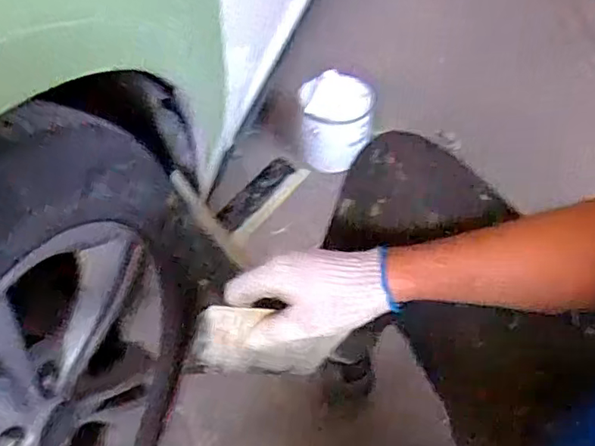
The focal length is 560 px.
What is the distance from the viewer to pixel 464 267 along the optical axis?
430 mm

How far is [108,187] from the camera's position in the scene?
54.5 cm

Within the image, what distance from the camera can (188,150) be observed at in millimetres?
729

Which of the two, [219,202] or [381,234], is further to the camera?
[219,202]

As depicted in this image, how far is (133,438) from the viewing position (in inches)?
29.10

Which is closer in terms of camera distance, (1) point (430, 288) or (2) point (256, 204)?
(1) point (430, 288)

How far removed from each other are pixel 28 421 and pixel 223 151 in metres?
0.507

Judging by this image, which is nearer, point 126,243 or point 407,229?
point 407,229

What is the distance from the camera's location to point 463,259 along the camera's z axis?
1.420 feet

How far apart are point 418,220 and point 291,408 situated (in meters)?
0.456

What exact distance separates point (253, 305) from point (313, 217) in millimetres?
730

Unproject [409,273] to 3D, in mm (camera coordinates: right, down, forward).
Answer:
(87, 39, 435)

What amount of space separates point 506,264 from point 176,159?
482mm

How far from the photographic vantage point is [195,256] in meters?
0.717

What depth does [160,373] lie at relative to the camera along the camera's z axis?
29.73 inches

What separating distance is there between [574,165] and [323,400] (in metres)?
1.317

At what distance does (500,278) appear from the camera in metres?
0.435

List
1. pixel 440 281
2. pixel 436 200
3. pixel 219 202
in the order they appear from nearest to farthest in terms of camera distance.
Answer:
pixel 440 281
pixel 436 200
pixel 219 202

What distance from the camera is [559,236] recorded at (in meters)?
0.430

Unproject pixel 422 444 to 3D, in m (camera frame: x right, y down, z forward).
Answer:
(0.191, 0.339, 0.851)

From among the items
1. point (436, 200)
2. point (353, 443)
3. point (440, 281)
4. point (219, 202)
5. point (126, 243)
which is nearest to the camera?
point (440, 281)

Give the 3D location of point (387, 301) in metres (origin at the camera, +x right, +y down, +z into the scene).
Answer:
(0.071, 0.062, 0.437)

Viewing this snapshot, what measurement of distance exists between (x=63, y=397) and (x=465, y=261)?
0.419 m
